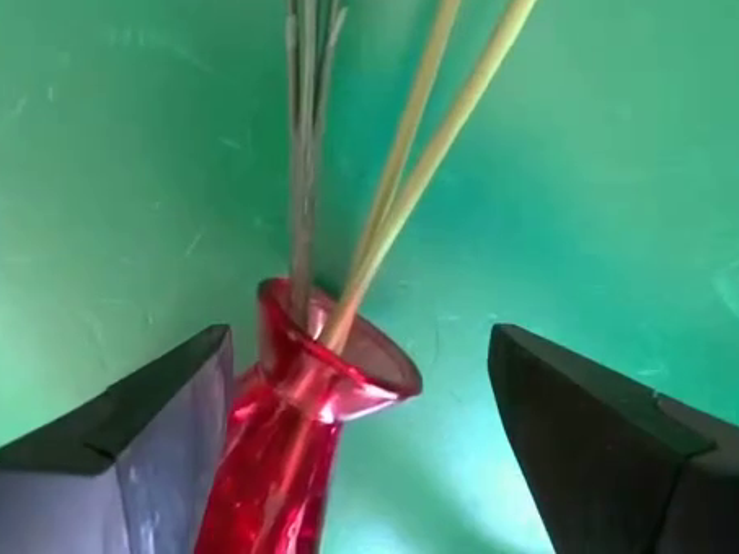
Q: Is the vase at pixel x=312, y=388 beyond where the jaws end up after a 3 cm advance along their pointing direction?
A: No
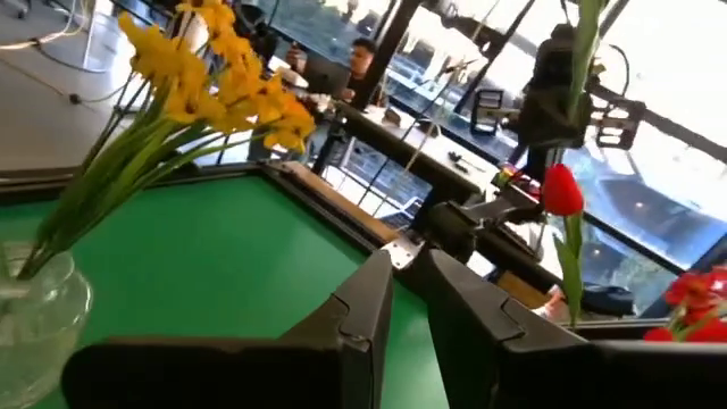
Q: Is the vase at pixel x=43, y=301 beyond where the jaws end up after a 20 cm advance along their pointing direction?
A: No
